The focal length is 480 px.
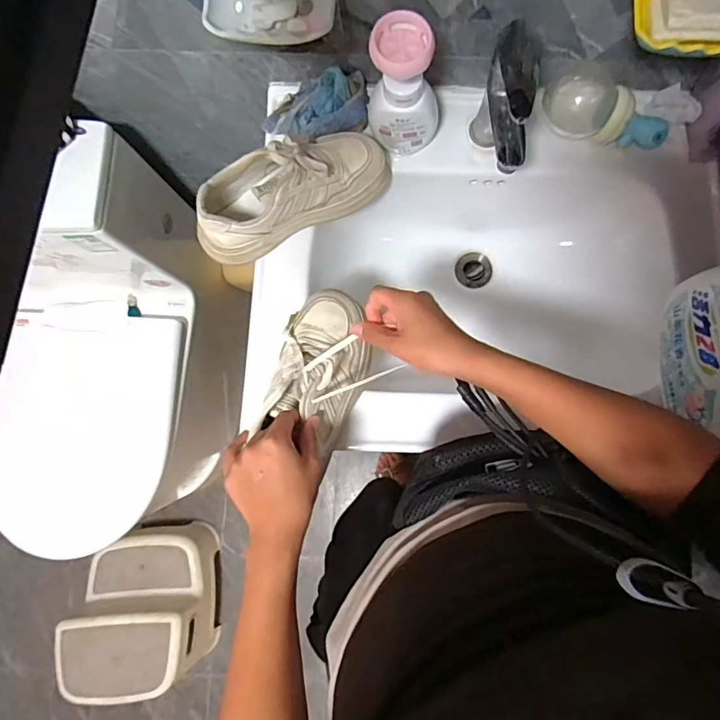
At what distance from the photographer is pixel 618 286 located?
58.9 centimetres

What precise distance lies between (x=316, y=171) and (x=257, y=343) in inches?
8.45

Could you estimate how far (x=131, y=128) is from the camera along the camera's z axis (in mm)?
740

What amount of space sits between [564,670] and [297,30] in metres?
0.549

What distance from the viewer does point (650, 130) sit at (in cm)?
54.5

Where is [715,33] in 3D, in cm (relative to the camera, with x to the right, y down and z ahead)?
(33.3, -30.6, 40.3)

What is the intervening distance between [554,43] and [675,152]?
0.208 metres

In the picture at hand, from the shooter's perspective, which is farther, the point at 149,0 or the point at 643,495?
the point at 149,0

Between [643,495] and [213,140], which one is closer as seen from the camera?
[643,495]

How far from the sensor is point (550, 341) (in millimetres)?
660

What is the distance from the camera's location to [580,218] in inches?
24.09

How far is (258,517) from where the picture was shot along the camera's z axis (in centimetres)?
42.5

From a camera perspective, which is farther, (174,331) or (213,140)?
(174,331)

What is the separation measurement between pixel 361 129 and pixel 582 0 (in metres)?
0.281

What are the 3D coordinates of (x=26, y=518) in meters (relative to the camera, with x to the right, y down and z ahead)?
(-0.590, 0.280, 0.924)

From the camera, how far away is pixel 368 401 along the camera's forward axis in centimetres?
57.0

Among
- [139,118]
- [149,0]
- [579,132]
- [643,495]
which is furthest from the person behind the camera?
[139,118]

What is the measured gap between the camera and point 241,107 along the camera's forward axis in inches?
26.61

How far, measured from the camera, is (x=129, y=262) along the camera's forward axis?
92.0cm

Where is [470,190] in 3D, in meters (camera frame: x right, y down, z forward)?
(0.165, -0.251, 0.680)

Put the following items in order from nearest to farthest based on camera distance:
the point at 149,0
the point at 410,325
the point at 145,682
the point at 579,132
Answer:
the point at 410,325, the point at 149,0, the point at 579,132, the point at 145,682

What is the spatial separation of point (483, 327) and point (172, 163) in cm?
58.8

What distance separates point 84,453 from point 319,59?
2.587 feet
